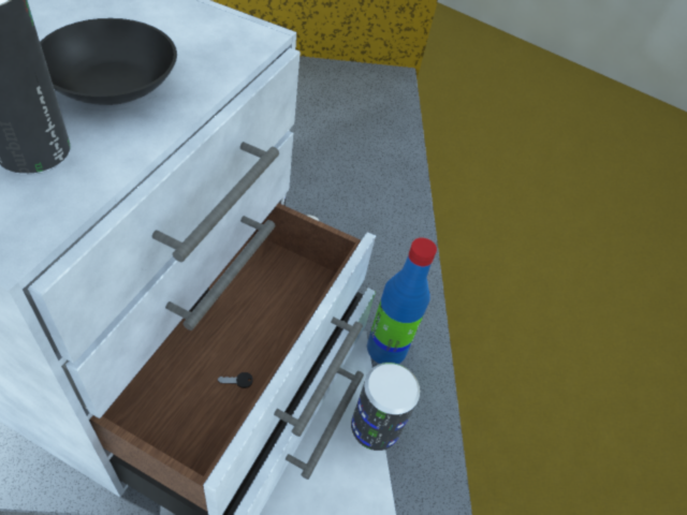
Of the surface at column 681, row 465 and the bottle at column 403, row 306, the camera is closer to the bottle at column 403, row 306.
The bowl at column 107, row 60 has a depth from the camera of 0.512 m.
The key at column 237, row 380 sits 0.668 m from the camera.
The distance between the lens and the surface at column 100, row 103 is 0.456 m.
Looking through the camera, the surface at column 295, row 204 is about 1.020 m away.
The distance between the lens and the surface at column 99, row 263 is 0.415 m.
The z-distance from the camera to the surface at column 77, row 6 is 0.569 m.
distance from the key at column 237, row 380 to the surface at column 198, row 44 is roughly 0.366 m
